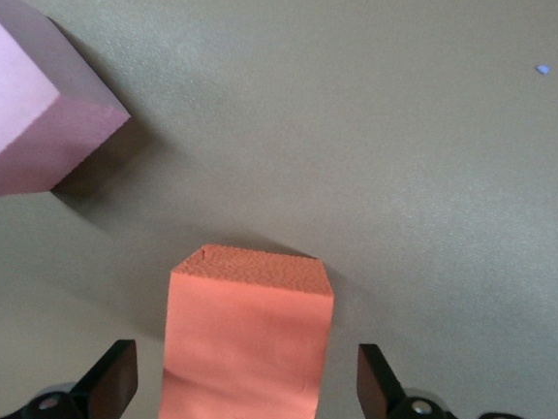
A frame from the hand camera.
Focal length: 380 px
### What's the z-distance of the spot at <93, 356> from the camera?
20.0 cm

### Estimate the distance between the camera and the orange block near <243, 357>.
13.5 cm

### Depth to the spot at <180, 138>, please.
18.6 cm

